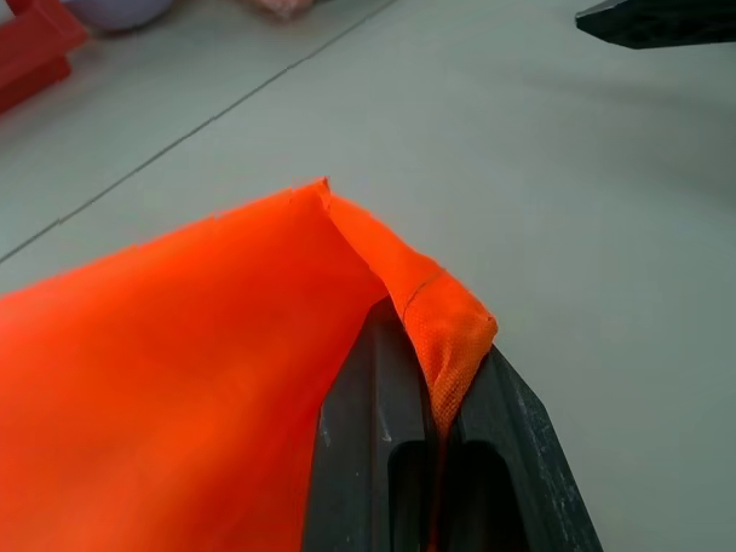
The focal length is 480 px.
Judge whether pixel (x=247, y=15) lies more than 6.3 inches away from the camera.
yes
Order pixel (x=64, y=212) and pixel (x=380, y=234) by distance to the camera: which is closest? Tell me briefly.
Pixel (x=380, y=234) is closer.
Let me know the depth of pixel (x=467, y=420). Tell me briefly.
The depth is 2.4 inches.
